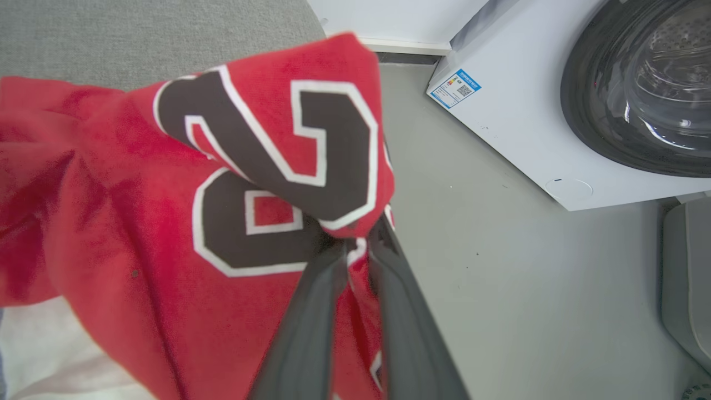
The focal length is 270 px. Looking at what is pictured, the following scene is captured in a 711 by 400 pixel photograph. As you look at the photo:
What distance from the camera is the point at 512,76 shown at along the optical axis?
55.8 cm

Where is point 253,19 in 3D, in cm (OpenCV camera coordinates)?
(-7.7, -13.6, 20.5)

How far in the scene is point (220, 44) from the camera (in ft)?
0.606

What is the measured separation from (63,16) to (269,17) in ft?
0.419

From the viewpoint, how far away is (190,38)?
0.177 meters

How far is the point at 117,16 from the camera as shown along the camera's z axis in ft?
0.525

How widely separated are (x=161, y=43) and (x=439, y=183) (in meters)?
0.571

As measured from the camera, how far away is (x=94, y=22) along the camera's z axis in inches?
6.03

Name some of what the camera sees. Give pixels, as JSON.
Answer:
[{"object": "garment", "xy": [166, 234]}]

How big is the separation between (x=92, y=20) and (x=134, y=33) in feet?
0.075

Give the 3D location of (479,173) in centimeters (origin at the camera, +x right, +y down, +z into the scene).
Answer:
(31.8, -5.8, 68.6)

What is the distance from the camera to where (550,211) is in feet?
2.432

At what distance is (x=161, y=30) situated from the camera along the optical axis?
170mm

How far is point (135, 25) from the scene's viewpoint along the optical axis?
0.536 ft
